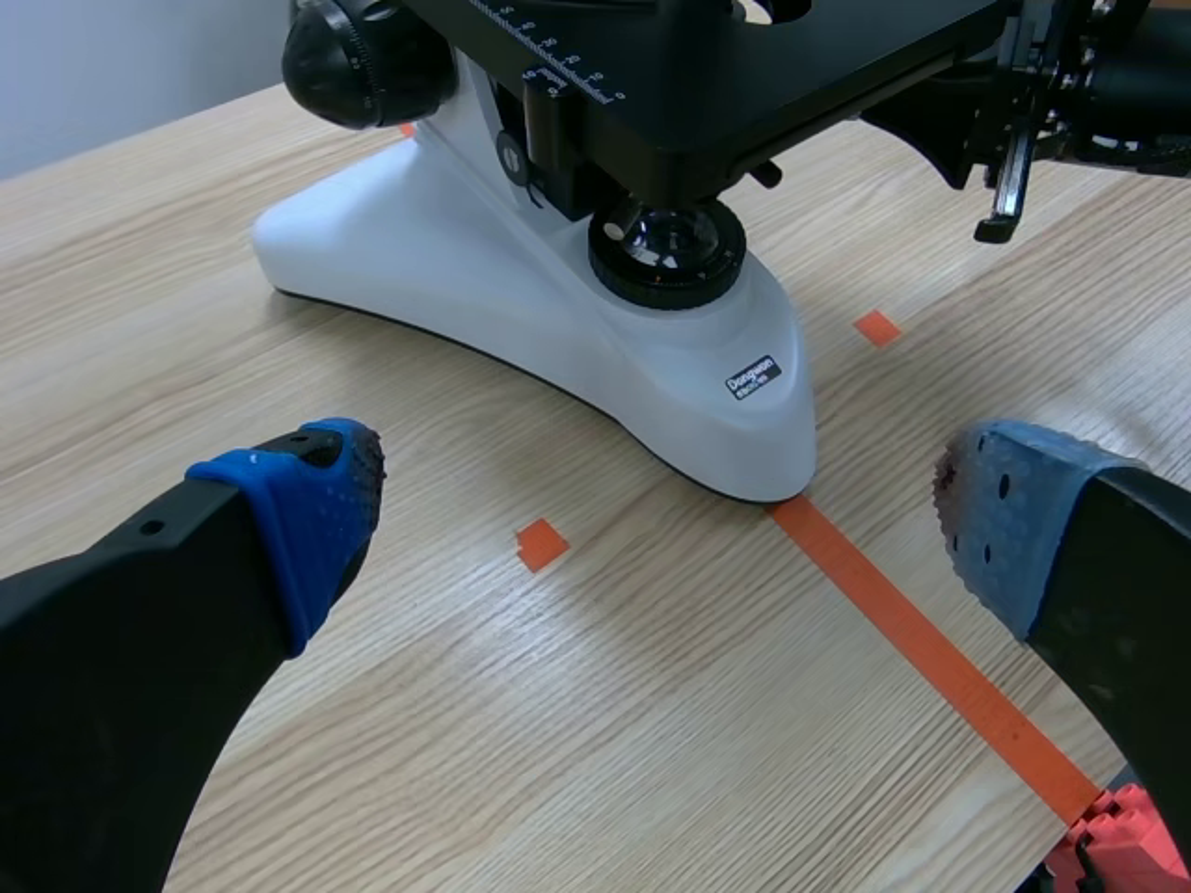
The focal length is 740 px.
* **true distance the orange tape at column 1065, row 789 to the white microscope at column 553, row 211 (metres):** 0.300
